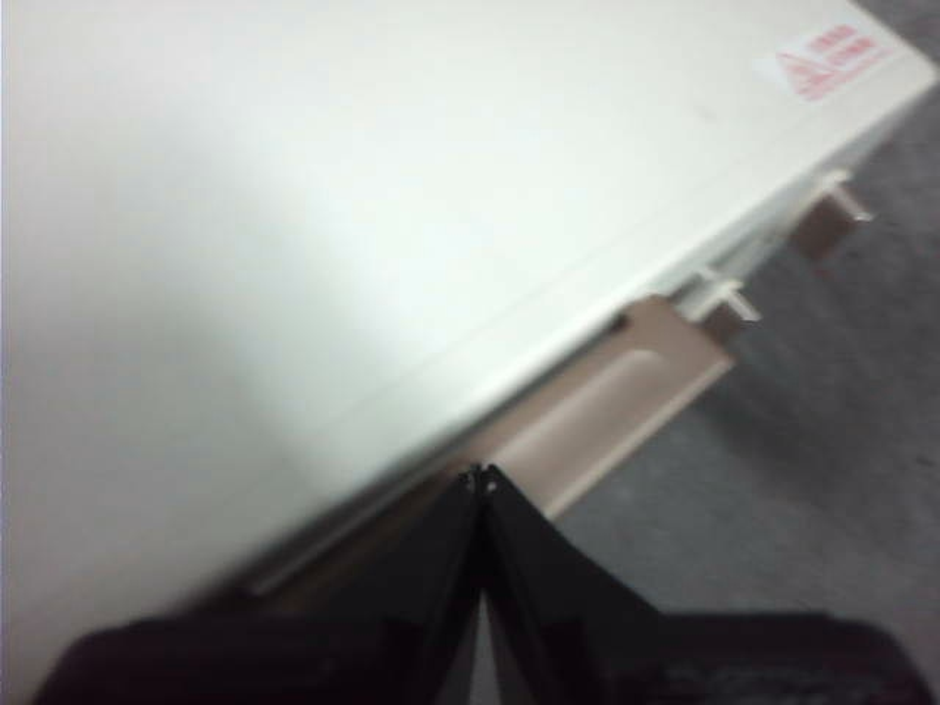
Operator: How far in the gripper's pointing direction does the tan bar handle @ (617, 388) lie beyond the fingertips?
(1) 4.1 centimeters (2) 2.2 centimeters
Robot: (1)
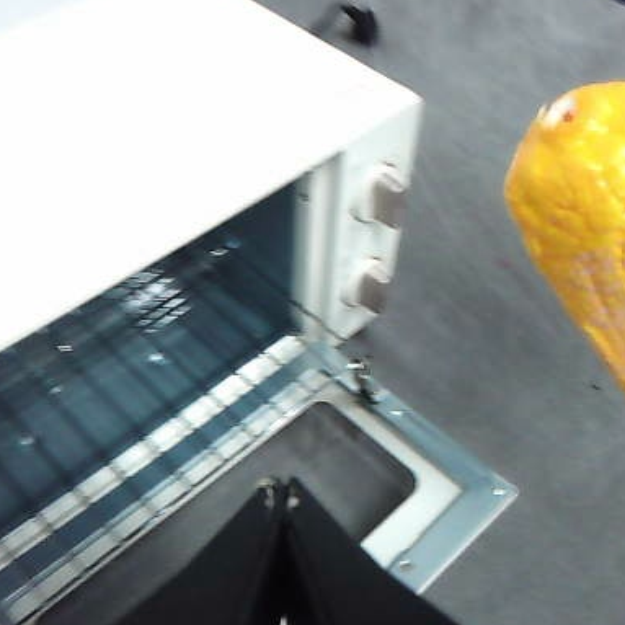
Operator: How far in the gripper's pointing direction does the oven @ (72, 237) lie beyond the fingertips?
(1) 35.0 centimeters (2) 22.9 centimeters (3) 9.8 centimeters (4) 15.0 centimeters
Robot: (2)
